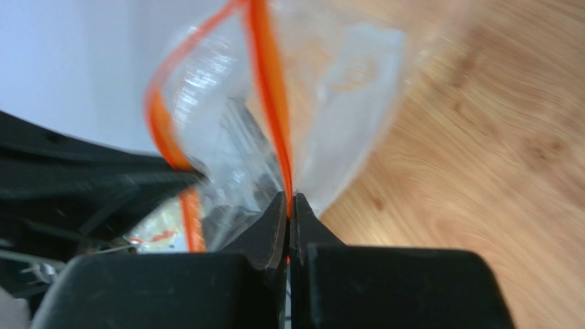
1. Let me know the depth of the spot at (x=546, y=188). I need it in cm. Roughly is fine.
roughly 22 centimeters
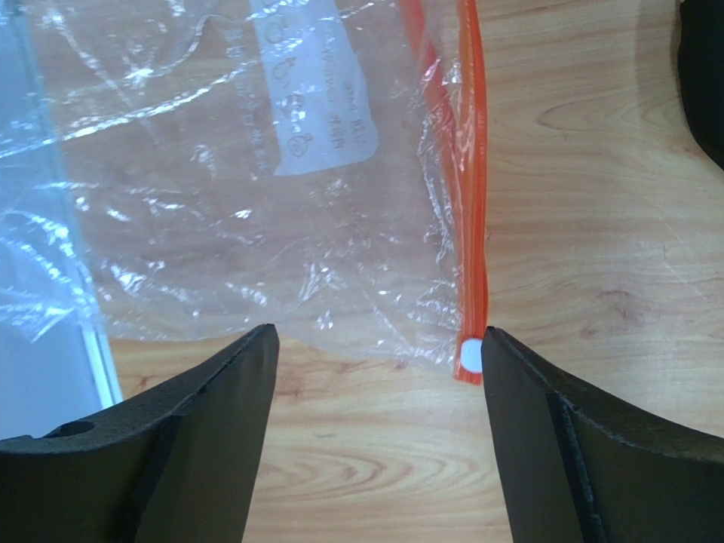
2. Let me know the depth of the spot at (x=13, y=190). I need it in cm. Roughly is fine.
roughly 29 centimeters
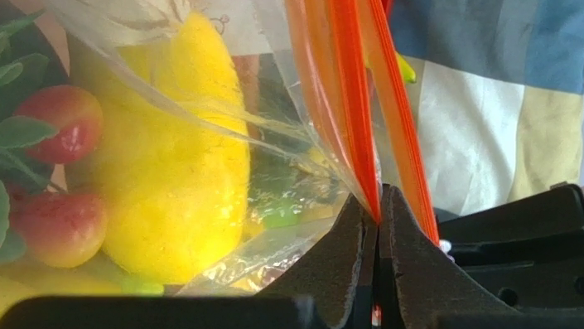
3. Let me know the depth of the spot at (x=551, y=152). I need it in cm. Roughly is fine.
roughly 67 centimeters
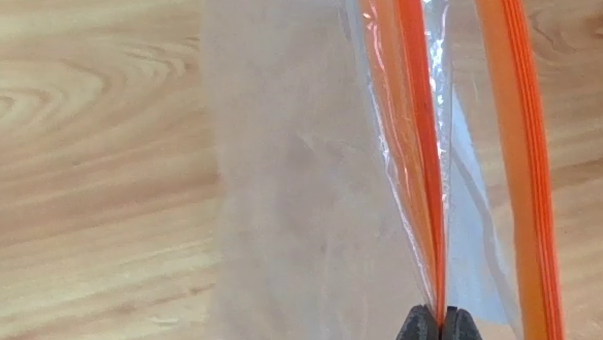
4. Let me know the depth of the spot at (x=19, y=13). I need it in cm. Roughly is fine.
roughly 41 centimeters
